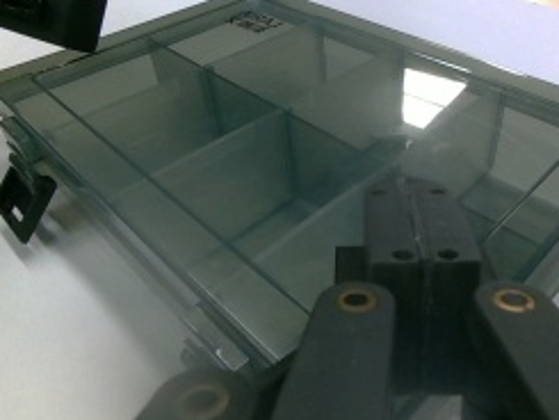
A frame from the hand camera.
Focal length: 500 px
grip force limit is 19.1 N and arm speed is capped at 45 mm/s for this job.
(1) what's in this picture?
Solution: a dark robot gripper is reaching over a clear plastic box with divided compartments on a white surface.
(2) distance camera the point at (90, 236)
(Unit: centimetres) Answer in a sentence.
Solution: The camera's distance to the point at (90, 236) comes out to 20 cm.
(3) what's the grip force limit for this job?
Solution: the grip force limit is 19.1 N.
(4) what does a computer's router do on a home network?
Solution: passes data between devices and the internet
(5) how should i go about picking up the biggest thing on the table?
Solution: hold it by its sides with a gentle, even grip and keep it level, since thin plastic can crack.
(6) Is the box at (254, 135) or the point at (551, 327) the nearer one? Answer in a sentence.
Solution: From the camera's viewpoint, the closer of the box at (254, 135) and the point at (551, 327) is the point at (551, 327).
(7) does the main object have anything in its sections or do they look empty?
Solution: they look mostly empty
